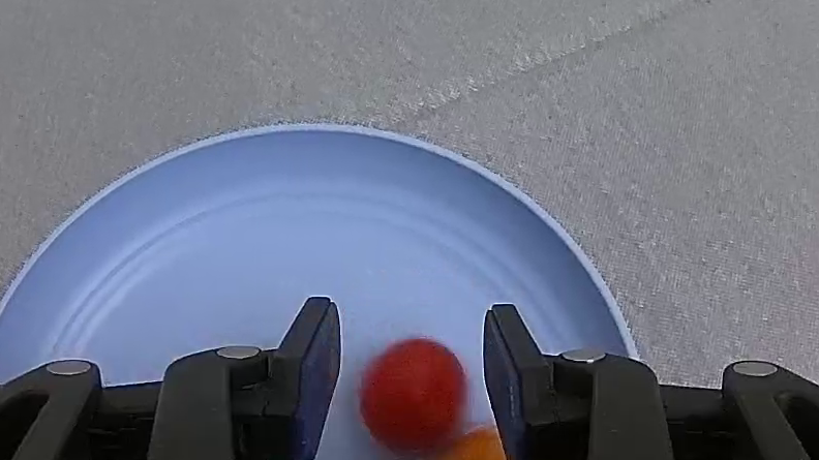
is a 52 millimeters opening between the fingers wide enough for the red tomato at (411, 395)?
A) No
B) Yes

B)

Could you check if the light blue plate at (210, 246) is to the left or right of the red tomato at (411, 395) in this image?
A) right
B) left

B)

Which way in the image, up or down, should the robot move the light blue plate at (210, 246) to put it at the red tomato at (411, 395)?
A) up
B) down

B)

